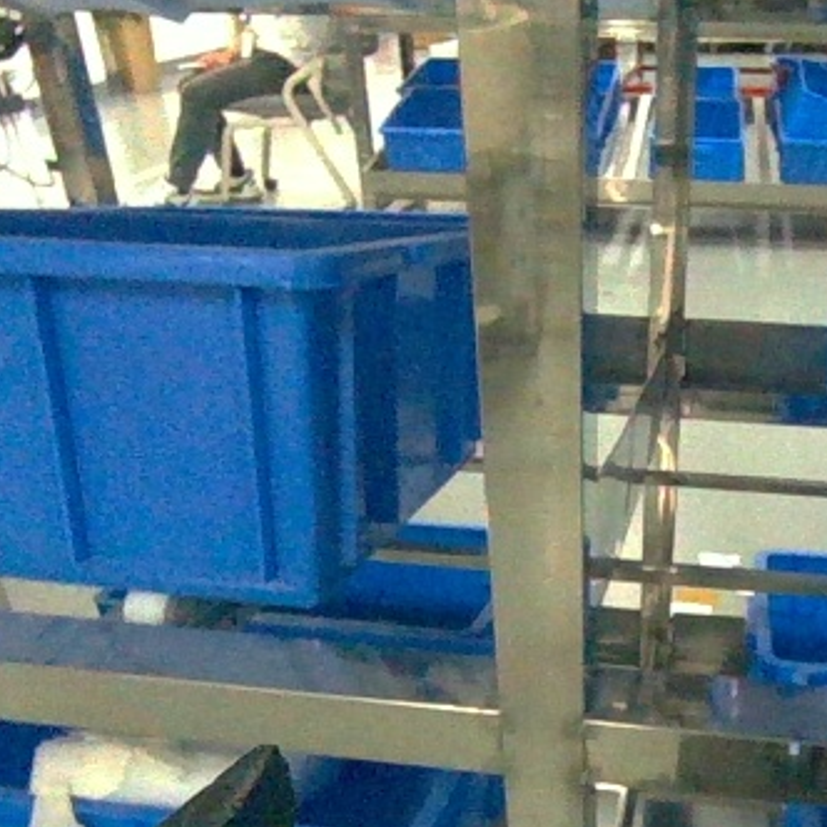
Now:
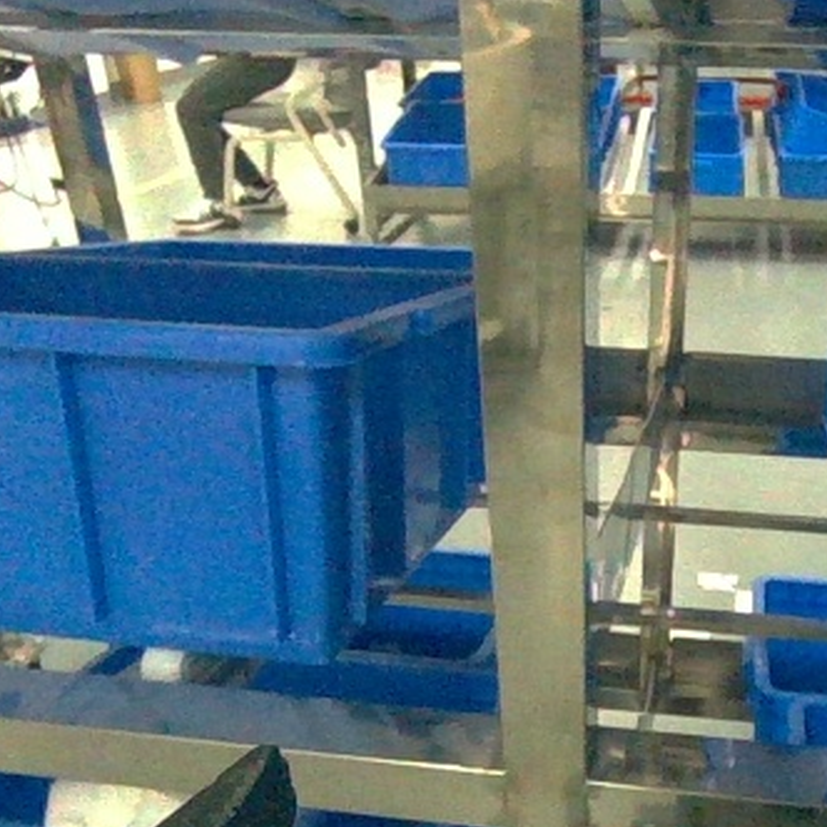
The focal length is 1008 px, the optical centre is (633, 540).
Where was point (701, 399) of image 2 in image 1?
[702, 368]
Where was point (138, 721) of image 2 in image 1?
[118, 662]
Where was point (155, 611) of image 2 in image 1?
[136, 548]
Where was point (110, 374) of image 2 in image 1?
[89, 300]
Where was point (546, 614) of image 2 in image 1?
[543, 538]
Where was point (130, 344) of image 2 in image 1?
[110, 267]
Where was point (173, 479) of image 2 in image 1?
[155, 411]
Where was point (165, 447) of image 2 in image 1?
[147, 377]
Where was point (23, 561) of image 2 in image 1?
[1, 500]
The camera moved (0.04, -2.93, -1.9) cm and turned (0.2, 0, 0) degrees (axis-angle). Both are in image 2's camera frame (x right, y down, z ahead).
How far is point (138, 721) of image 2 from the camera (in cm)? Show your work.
Same point in image 1: (118, 662)
Lens distortion: small
Without the rotation = (118, 662) rotated by (-0.2, 0, 0) degrees = (118, 666)
Parallax in y = 666 - 721 = -55 px
Pixels from centre = 666 - 540 = 126 px
Depth = (focal length * move down - pixels from centre * move ahead) / parallax = (1008 * (-2.93) - 126 * (-1.9)) / (-55) = (-2953.44 - (-239.4)) / (-55) = -2714.04 / (-55) = 49.3 cm
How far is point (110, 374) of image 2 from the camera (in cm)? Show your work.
Same point in image 1: (89, 300)
Lens distortion: too large to triangulate
Depth ≈ 47.4 cm
